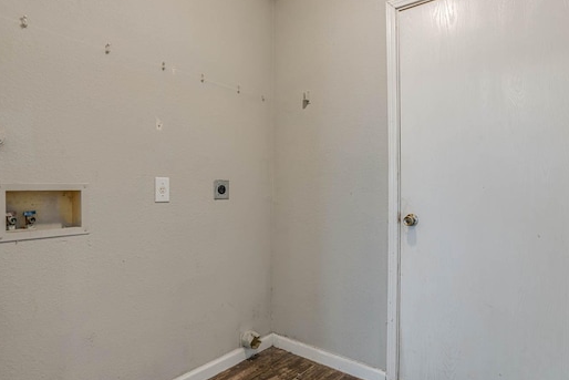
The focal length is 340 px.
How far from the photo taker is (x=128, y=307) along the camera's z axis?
5.35 ft

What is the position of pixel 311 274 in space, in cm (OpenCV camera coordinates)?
(18, 55, 221)

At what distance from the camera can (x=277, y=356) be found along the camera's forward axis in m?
2.24

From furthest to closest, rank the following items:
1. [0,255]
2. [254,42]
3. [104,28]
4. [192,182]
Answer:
[254,42] → [192,182] → [104,28] → [0,255]

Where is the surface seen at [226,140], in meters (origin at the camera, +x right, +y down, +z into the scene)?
(-0.35, -0.30, 2.08)

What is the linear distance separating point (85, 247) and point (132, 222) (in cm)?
23

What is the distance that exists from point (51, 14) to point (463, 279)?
217 cm

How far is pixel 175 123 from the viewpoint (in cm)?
181

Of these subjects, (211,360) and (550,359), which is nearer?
(550,359)

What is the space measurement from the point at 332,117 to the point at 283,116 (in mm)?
388

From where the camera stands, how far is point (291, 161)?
2.31 metres

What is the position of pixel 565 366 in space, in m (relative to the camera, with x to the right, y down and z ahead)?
(1.19, 0.75, 1.42)

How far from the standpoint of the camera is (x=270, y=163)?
239 cm

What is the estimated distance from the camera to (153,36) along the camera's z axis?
1.71 metres

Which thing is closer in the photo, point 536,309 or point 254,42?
point 536,309

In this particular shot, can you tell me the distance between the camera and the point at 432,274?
1.76 metres

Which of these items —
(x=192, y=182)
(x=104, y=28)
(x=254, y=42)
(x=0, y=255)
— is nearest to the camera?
(x=0, y=255)

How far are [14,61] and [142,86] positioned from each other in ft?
1.62

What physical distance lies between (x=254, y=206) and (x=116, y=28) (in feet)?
4.06

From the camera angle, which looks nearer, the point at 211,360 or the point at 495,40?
the point at 495,40

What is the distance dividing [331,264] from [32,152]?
162 centimetres

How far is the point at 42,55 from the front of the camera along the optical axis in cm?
136

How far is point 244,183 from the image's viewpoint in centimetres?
220
